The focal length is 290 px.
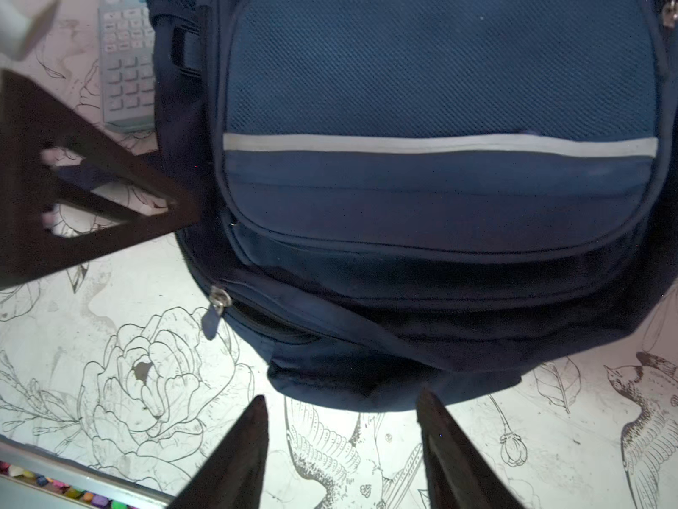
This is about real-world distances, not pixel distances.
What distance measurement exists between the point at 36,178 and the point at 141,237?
0.042 m

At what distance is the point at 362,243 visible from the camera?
0.155 metres

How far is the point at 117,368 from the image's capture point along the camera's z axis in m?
0.223

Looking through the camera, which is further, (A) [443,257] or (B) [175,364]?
(B) [175,364]

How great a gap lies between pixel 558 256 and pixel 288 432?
20.4 cm

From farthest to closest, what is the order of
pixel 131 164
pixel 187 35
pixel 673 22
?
1. pixel 187 35
2. pixel 673 22
3. pixel 131 164

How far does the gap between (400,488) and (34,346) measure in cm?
29.5

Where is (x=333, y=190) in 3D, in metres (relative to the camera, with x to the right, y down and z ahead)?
(-0.003, -0.034, 0.161)

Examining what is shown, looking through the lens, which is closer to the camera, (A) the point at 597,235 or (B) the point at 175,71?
(A) the point at 597,235

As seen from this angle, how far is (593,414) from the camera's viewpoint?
208mm

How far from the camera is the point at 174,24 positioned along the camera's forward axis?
0.653 feet

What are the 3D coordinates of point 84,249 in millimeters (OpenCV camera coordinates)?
(-96, -2, 110)

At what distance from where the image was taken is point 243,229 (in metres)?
0.174

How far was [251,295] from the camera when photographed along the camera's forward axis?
0.152 m

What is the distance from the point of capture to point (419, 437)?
0.210 metres

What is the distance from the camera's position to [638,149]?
13.8 cm

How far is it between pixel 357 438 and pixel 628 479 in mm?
194

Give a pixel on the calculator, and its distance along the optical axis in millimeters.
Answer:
(127, 66), 224 millimeters
